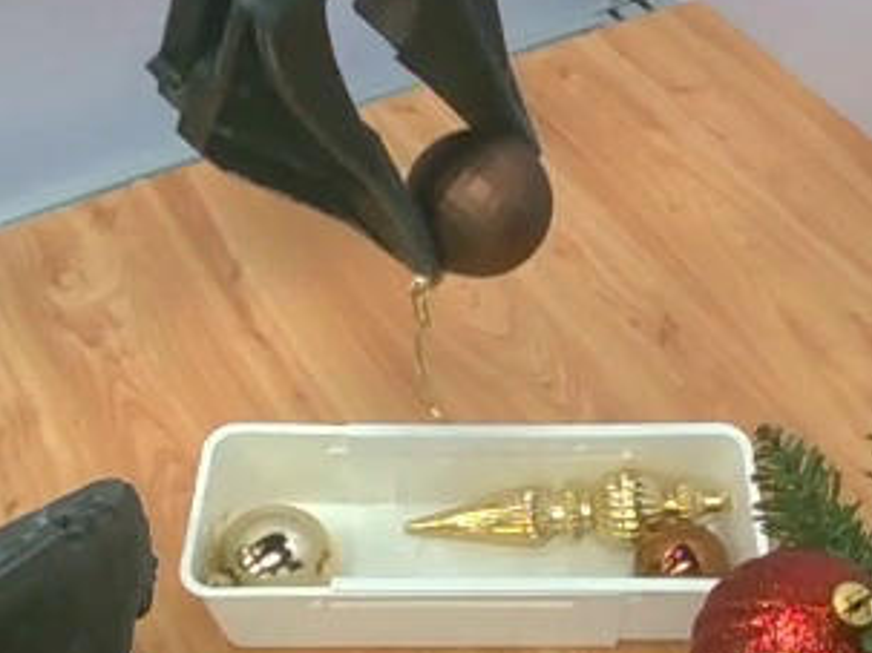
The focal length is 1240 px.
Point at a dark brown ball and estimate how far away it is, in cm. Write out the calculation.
Location: (484, 188)
Endpoints: (458, 134), (515, 266)
Size in pixels = sqrt((515 - 458)^2 + (266 - 134)^2) = 144 px
Physical size: about 4.4 cm
Depth = focal length * physical size / size in pixels = 1240 * 4.4 / 144 = 37.9 cm
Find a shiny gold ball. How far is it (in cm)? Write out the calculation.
Location: (271, 545)
Endpoints: (217, 545), (329, 545)
Size in pixels = 329 - 217 = 112 px
Physical size: about 5.3 cm
Depth = focal length * physical size / size in pixels = 1240 * 5.3 / 112 = 58.7 cm
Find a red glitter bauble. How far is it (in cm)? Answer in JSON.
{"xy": [789, 611], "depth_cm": 31.2}
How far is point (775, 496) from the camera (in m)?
0.387
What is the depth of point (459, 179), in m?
0.376
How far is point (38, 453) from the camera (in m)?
0.674
